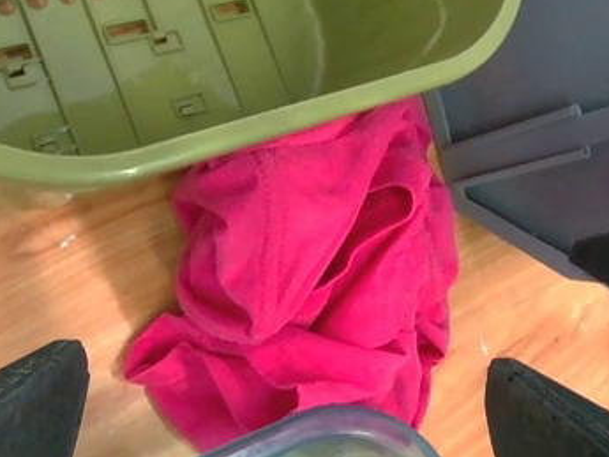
> are the fingers sitting to the left of the green bin at (x=57, y=20)? (Y/N)
N.
> If the camera-carrying gripper advances 50 centimeters, do the fingertips travel past the point even with the green bin at (x=57, y=20)? (Y/N)
Y.
